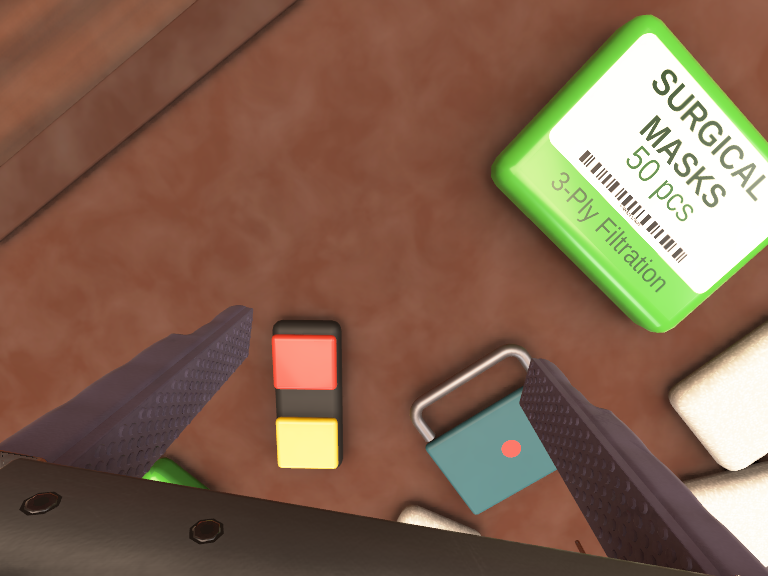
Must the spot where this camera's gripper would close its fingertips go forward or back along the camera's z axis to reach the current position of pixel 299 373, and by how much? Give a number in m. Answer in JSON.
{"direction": "forward", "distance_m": 0.137}

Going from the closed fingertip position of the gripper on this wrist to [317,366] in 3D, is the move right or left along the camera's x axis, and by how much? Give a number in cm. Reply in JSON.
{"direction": "left", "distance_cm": 5.3}

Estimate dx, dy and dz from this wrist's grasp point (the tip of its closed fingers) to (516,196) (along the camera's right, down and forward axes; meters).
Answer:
(0.089, -0.095, 0.099)

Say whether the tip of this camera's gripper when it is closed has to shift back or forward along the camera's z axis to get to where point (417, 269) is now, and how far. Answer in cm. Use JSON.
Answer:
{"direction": "forward", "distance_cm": 14.4}

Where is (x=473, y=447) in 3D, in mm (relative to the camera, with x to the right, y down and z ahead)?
(74, 132, 365)

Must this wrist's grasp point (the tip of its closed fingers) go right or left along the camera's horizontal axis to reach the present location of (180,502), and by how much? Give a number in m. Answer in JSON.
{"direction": "left", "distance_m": 0.034}

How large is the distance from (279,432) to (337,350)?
0.267ft

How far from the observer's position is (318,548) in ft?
0.212

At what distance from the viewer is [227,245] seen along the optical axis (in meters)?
0.348

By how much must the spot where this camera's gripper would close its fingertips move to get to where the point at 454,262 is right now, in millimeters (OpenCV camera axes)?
(53, -52, 142)

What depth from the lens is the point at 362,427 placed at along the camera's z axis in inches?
14.98

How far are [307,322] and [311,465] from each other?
11.8 centimetres

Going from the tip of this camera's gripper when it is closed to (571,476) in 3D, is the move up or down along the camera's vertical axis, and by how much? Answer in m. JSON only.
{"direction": "down", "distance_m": 0.031}

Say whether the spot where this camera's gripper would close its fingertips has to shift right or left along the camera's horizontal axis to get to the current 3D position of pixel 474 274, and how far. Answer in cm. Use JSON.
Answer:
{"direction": "right", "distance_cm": 6.9}

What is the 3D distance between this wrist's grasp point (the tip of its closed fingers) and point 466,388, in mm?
186

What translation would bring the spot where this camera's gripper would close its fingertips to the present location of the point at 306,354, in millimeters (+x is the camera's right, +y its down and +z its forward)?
(-62, 19, 133)

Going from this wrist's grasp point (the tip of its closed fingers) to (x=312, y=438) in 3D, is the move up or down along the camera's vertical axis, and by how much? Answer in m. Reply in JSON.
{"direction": "down", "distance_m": 0.089}

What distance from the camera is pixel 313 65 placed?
0.318 metres

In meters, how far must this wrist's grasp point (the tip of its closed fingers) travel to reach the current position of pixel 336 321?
0.160

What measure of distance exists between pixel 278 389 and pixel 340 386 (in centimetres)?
5.0
